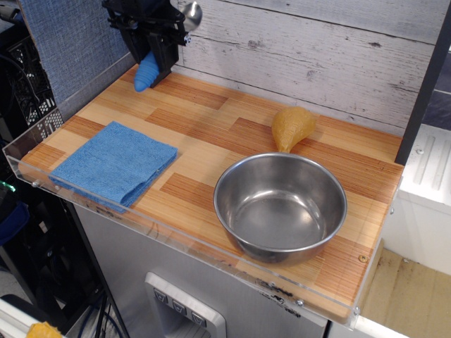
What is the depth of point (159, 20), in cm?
40.2
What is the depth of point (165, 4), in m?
0.416
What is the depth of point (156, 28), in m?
0.426
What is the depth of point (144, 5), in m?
0.401
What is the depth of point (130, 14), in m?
0.415
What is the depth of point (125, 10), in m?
0.415
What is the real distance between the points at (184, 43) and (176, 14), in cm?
2.7
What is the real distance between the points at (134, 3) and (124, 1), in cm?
1.3
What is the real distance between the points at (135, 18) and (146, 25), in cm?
2.2
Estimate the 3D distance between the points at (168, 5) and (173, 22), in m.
0.029
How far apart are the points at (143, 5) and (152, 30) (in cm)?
3.0
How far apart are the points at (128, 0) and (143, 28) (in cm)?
3.6
